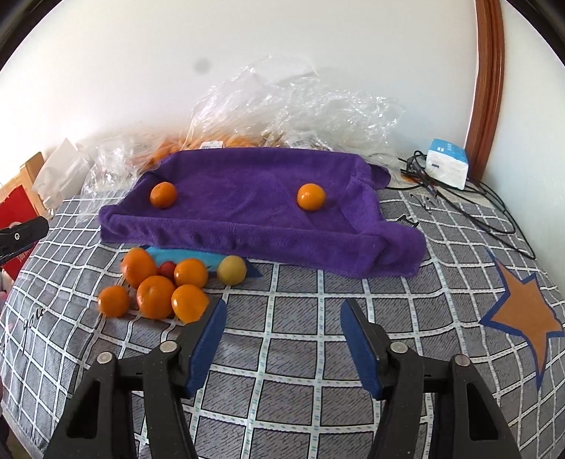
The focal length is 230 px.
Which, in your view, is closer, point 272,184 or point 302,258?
point 302,258

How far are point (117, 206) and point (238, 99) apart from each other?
31.4cm

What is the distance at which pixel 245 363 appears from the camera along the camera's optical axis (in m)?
0.149

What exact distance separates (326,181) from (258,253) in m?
0.177

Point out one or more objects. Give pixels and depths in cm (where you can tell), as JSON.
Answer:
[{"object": "yellow fruit", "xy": [233, 269], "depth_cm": 19.8}, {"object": "blue-white box", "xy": [447, 163], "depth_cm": 33.9}, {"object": "orange star", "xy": [525, 310]}, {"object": "purple towel", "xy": [249, 202], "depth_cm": 29.9}]

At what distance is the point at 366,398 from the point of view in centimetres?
12.1

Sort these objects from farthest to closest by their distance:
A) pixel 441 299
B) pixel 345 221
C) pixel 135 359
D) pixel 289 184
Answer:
pixel 289 184
pixel 345 221
pixel 441 299
pixel 135 359

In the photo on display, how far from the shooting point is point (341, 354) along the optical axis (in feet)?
0.499

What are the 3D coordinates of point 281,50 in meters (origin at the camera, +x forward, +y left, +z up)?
(0.376, 0.003, 0.378)

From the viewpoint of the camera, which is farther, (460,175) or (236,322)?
(460,175)

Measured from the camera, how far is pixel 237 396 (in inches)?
5.02

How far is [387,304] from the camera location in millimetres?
180

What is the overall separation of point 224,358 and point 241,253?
0.350 feet

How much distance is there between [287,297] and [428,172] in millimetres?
376

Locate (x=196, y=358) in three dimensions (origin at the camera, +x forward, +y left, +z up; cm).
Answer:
(6.7, 3.0, -4.5)

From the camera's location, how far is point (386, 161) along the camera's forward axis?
388mm

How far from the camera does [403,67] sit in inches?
14.34

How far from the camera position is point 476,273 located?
193 mm
